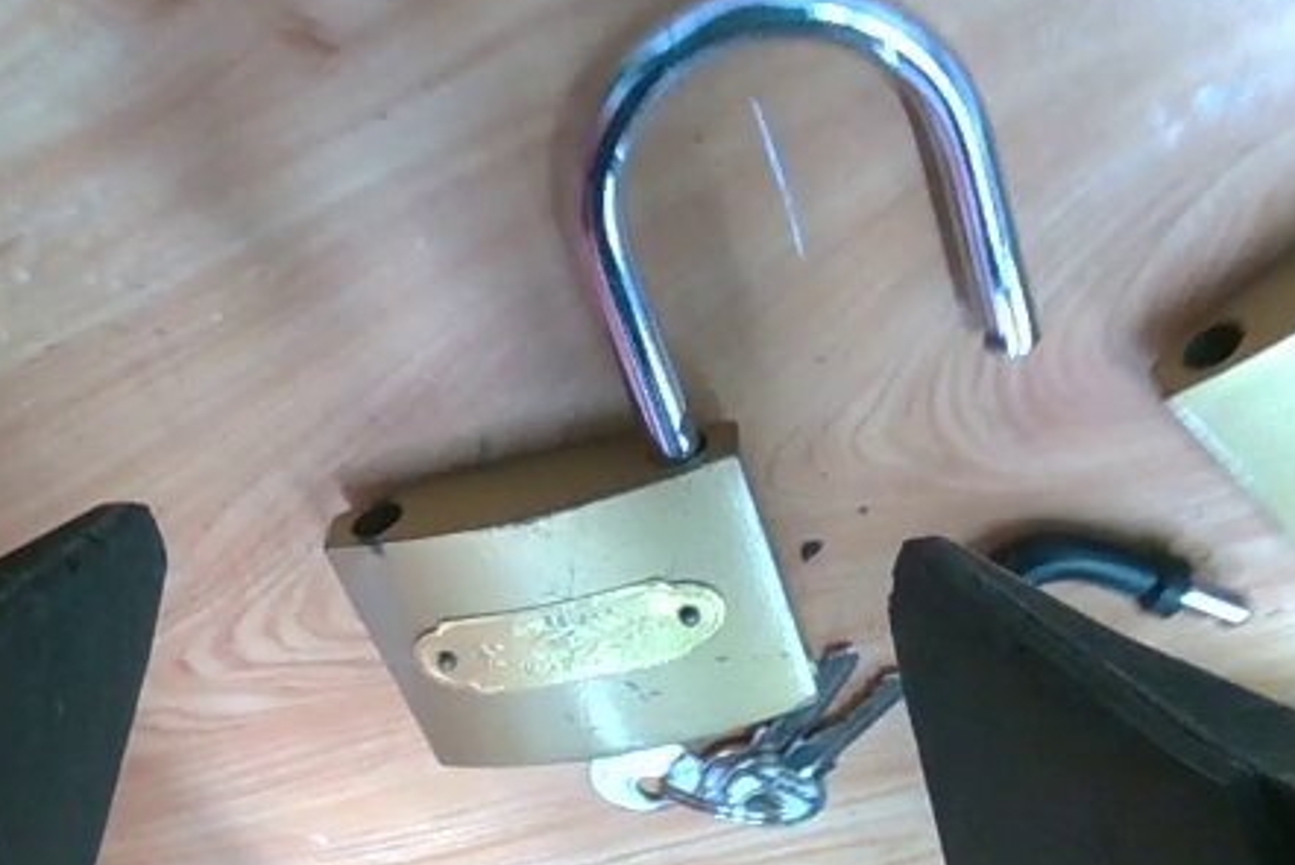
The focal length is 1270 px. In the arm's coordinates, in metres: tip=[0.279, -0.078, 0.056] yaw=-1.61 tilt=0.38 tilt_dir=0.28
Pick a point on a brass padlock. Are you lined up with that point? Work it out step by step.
Brass padlock: at (561, 576)
Going straight down, the gripper lands at: (565, 368)
Gap right in the image ≈ 0.002 m
Gap up in the image ≈ -0.027 m
Image right, in the arm's axes = (cos(yaw), sin(yaw)) = (cos(-1.61), sin(-1.61)) = (-0.039, -0.999)
Image up, in the arm's axes = (-sin(yaw), cos(yaw)) = (0.999, -0.039)
Move = gap right × image right + gap up × image up = 0.002 × (-0.039, -0.999) + (-0.027) × (0.999, -0.039) = (-0.027, -0.001) m
Target = tip + move = (0.279, -0.078) + (-0.027, -0.001) = (0.252, -0.079) m
Length of the move = √((-0.027)² + (-0.001)²) = 0.027 m
Lined up (within 0.02 m)? 0.027 ≥ 0.02, so no
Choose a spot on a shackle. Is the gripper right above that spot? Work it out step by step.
Shackle: at (836, 13)
Going straight down, the gripper lands at: (565, 368)
Gap right in the image ≈ 0.032 m
Gap up in the image ≈ 0.054 m
Image right, in the arm's axes = (cos(yaw), sin(yaw)) = (cos(-1.61), sin(-1.61)) = (-0.039, -0.999)
Image up, in the arm's axes = (-sin(yaw), cos(yaw)) = (0.999, -0.039)
Move = gap right × image right + gap up × image up = 0.032 × (-0.039, -0.999) + 0.054 × (0.999, -0.039) = (0.053, -0.034) m
Target = tip + move = (0.279, -0.078) + (0.053, -0.034) = (0.332, -0.112) m
Length of the move = √(0.053² + (-0.034)²) = 0.063 m
Lined up (within 0.02 m)? 0.063 ≥ 0.02, so no
